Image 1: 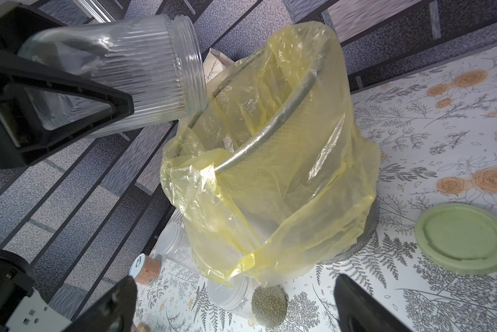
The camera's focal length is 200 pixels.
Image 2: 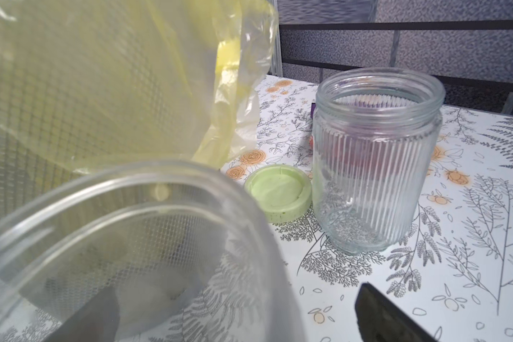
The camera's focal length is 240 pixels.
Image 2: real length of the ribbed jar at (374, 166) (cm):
13.8
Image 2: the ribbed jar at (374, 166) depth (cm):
15.9
